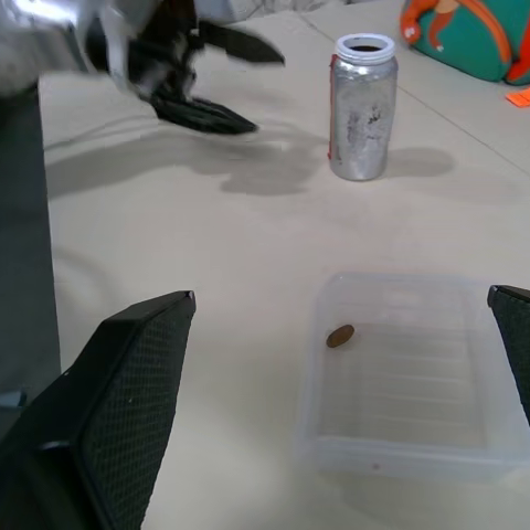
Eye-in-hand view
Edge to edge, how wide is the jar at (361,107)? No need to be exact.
Around 0.05 m

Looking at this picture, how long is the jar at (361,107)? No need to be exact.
Around 0.11 m

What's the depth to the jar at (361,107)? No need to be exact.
Around 0.33 m

